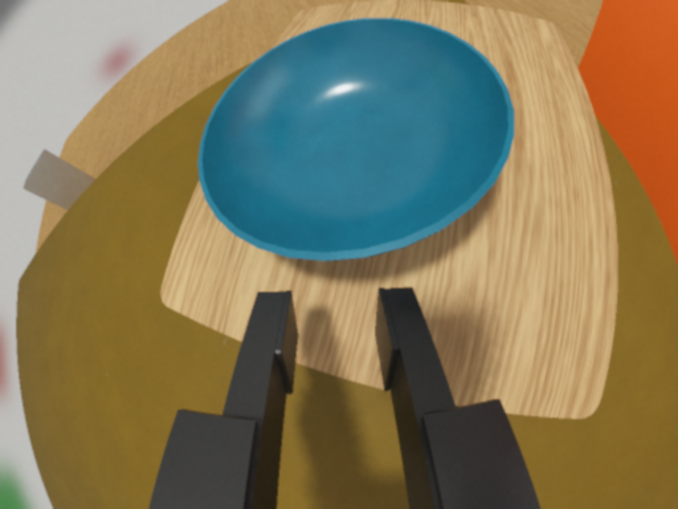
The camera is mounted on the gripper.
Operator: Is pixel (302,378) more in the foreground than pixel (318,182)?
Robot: Yes.
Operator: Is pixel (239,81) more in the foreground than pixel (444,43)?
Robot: No.
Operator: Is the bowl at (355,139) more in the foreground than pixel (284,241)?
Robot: No.
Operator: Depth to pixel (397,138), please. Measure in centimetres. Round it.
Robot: 16 centimeters.
